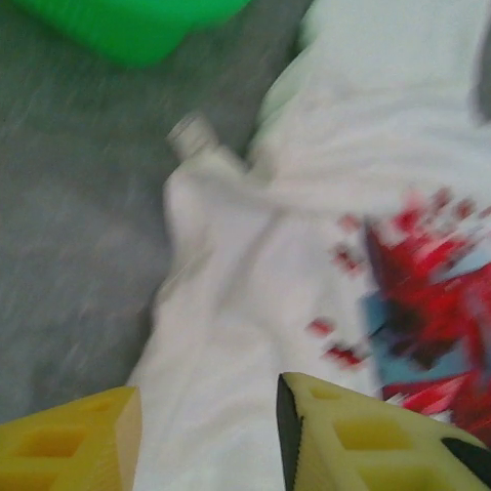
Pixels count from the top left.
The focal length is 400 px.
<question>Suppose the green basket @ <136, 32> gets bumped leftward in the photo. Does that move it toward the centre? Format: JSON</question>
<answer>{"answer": "no"}</answer>
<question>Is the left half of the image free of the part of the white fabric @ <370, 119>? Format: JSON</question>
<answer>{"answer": "yes"}</answer>
